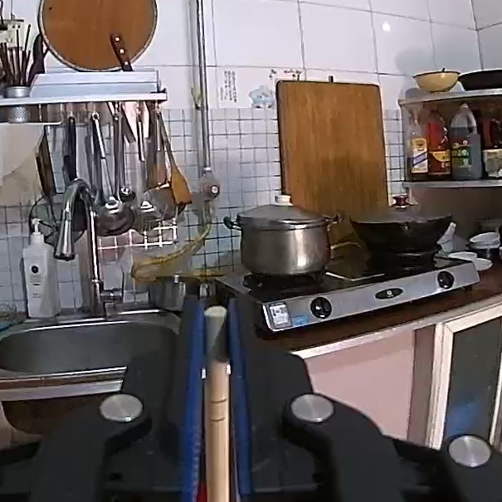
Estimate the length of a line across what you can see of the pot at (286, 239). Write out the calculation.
True size: about 25.7 cm
Opposite edges: (241, 258), (330, 219)
Size in the image = sqrt((330 - 241)^2 + (258 - 219)^2) = 97 px
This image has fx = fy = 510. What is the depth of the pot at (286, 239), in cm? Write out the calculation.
Distance = focal length * true size / size in the image = 510 * 25.7 / 97 = 135.1 cm
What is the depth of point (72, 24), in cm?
147.9
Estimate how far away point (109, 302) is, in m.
1.459
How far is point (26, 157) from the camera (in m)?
1.322
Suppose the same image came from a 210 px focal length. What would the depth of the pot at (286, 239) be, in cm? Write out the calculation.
Distance = focal length * true size / size in the image = 210 * 25.7 / 97 = 55.6 cm
